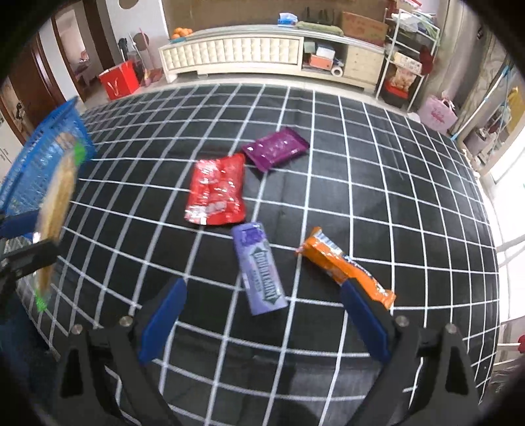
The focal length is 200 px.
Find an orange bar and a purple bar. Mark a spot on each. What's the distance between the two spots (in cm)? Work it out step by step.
Orange bar: at (345, 265), depth ≈ 15.3 cm
Purple bar: at (259, 269), depth ≈ 16.0 cm
Gap in the image plane ≈ 7.0 cm
Depth gap = 16.0 - 15.3 = 0.7 cm
Distance = sqrt(gap in the image plane^2 + depth gap^2) = sqrt(7.0^2 + 0.7^2) = 7.0 cm
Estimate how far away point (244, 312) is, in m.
0.16
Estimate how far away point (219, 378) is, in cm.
13.4
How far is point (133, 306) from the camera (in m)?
0.16
